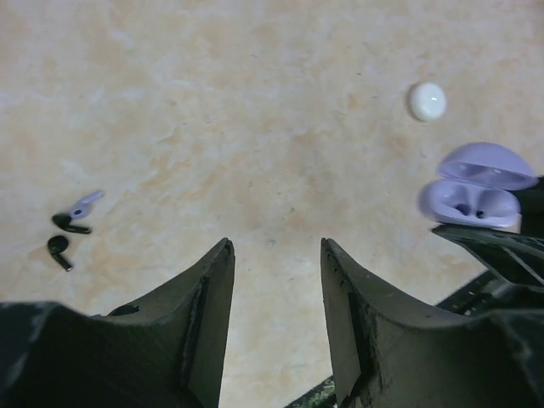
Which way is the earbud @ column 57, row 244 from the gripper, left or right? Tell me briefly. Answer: That's left.
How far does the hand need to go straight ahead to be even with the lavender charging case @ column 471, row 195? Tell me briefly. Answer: Still 33mm.
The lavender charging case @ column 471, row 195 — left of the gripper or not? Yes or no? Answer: No.
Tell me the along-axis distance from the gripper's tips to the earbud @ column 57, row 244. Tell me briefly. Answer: 76mm forward.
